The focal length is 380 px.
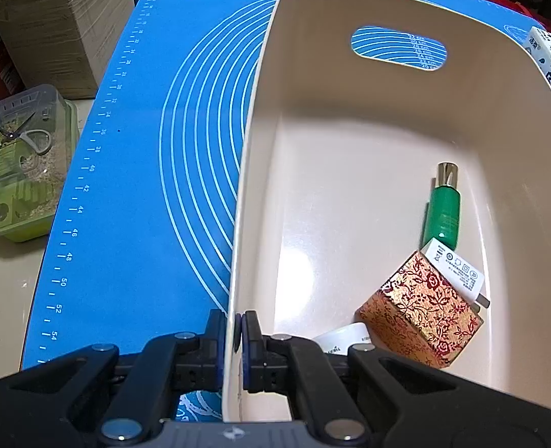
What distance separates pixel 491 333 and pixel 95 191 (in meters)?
0.315

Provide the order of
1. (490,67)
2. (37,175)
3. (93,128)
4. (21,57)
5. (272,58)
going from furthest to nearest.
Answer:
(21,57) > (37,175) > (93,128) > (490,67) > (272,58)

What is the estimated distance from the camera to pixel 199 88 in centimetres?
32.6

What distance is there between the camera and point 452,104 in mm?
293

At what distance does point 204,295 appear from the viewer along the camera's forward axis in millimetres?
238

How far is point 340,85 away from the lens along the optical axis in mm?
294

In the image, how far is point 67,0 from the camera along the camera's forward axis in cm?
63.6

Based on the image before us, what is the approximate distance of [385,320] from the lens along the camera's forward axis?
0.649 feet

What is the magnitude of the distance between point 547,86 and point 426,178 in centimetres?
12.9

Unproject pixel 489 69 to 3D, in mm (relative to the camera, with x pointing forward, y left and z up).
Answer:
(252, -175, 122)

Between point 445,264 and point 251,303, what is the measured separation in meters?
0.123

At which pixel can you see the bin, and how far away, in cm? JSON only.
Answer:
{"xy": [528, 110], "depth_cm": 22.7}

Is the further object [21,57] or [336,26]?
[21,57]

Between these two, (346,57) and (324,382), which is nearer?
(324,382)

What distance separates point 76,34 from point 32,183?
0.377 metres

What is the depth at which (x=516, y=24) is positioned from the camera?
1.559 feet

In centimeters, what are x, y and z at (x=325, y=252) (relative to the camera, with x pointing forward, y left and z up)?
(25.9, -3.5, -2.0)

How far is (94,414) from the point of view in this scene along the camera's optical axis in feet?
0.218
